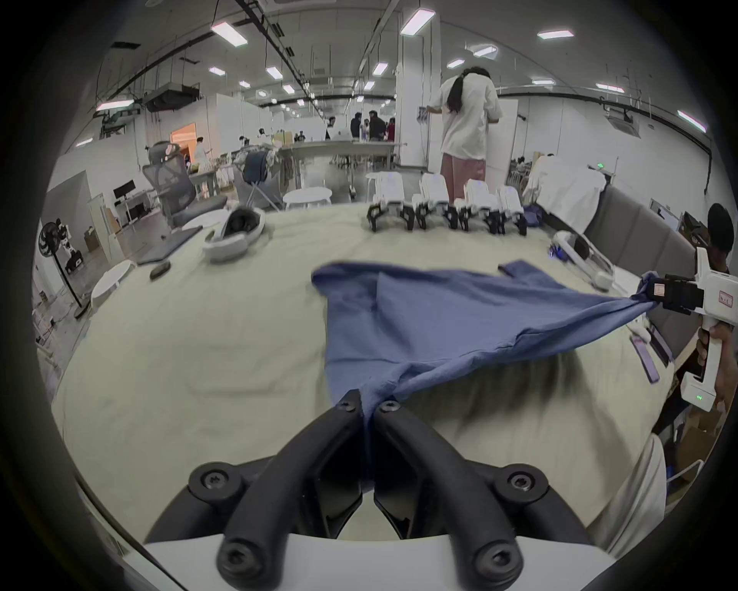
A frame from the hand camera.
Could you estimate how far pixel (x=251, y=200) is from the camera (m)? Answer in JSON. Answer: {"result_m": 2.085}
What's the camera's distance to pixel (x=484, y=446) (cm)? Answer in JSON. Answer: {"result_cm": 19.8}
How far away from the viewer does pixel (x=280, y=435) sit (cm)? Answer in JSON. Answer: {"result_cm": 21.2}
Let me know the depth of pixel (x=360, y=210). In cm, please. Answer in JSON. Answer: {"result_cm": 84.7}
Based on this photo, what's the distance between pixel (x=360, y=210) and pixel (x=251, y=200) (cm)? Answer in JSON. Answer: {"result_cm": 194.3}
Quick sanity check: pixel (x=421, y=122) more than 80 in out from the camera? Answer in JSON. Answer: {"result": true}
